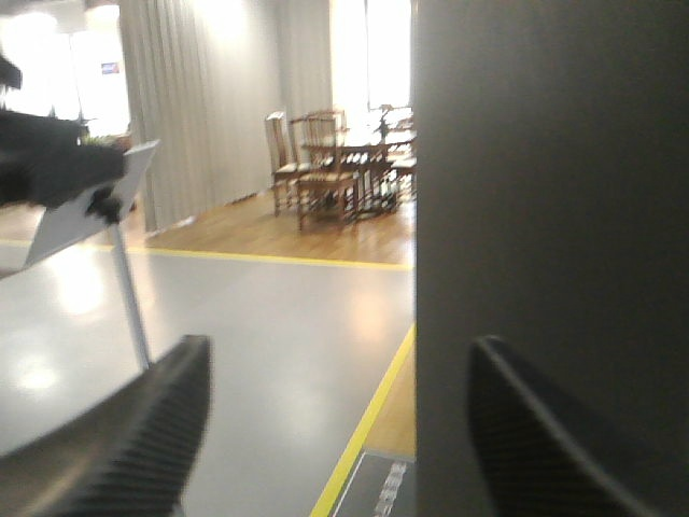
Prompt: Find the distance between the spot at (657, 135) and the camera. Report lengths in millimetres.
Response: about 400 mm

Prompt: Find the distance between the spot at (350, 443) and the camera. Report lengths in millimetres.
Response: about 1962 mm

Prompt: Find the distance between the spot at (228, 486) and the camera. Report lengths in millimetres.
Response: about 1797 mm

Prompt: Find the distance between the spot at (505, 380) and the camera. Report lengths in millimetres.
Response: about 96 mm

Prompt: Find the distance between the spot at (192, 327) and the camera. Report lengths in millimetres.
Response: about 3072 mm

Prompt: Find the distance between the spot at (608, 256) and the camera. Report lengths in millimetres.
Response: about 434 mm

